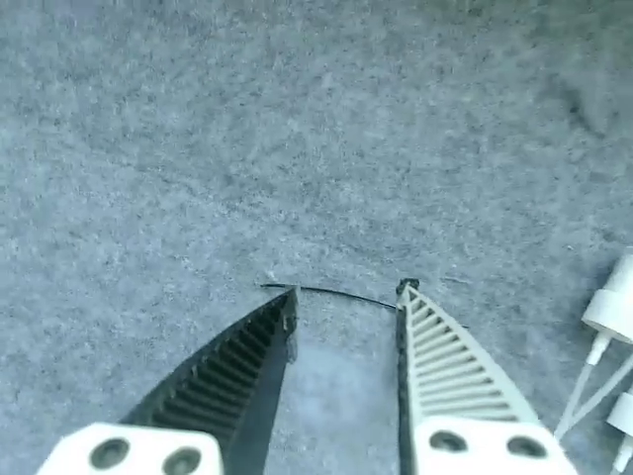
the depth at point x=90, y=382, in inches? 10
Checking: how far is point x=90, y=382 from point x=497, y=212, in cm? 24
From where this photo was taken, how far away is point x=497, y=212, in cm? 23
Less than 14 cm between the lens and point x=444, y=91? No.
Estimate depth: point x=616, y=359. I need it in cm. 22
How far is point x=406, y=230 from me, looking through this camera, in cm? 23
